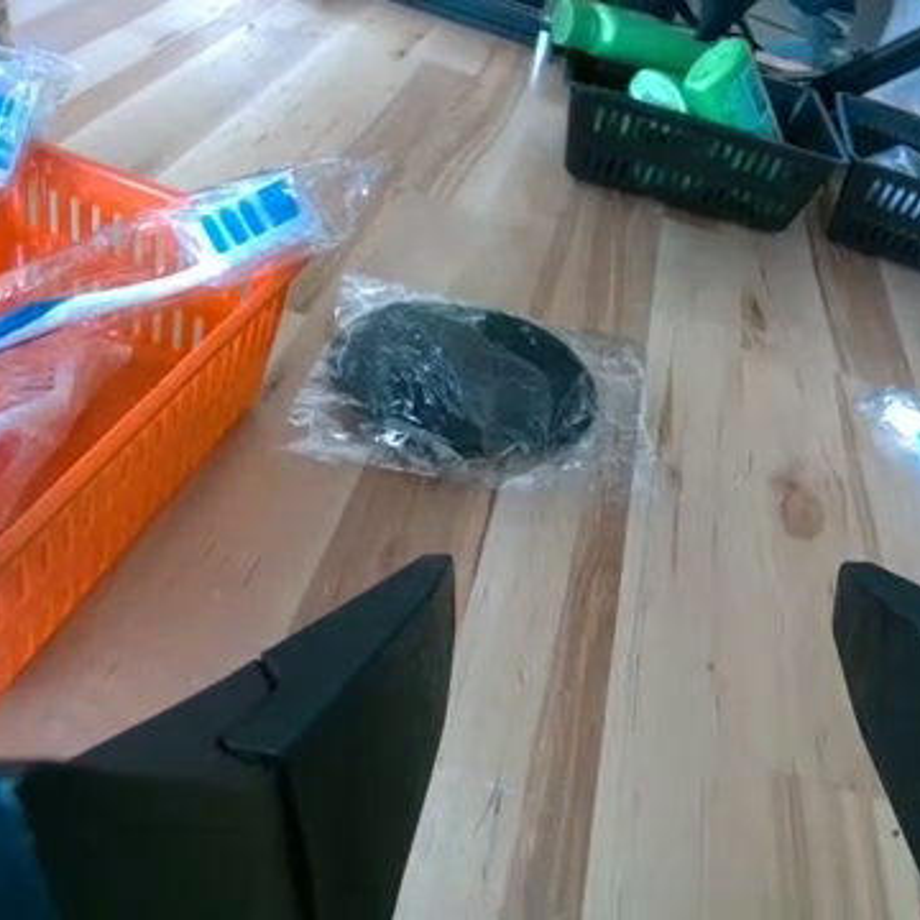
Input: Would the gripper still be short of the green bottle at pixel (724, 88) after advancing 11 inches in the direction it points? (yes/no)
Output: yes
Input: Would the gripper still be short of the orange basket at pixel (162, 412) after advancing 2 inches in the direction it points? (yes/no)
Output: yes
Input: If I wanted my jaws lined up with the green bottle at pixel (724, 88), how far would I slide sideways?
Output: right: 2.6 inches
